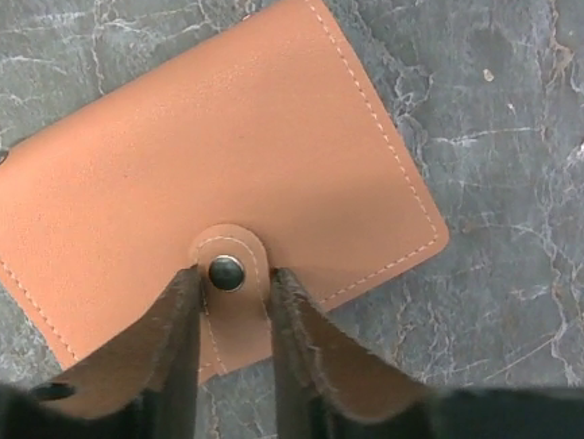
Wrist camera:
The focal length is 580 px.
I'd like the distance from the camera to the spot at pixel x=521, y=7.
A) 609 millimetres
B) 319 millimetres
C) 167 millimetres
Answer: C
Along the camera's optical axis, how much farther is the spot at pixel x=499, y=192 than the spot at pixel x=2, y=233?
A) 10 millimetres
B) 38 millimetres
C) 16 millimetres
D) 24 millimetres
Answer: B
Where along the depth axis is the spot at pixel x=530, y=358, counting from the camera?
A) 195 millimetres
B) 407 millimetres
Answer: A
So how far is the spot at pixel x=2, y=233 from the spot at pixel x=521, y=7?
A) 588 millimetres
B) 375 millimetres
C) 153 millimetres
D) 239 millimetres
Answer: C
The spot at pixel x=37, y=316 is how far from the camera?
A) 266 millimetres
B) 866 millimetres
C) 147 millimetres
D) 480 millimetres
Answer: C
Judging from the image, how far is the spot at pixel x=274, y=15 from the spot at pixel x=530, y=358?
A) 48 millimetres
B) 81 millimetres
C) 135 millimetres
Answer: C
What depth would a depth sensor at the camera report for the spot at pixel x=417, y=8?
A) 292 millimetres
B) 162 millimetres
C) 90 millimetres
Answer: B
